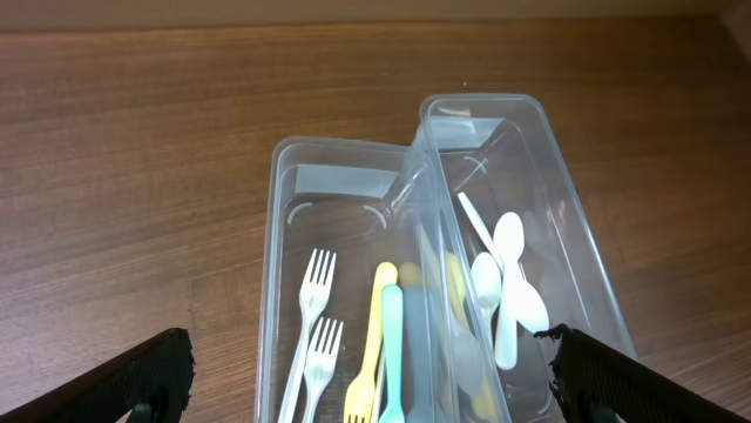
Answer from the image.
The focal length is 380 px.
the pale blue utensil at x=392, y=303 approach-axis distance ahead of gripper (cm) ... 21.1
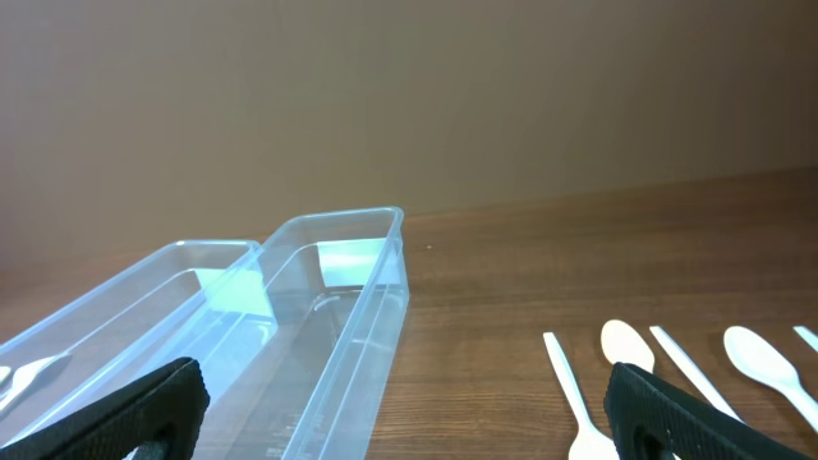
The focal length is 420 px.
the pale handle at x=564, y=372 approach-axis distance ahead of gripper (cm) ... 17.3
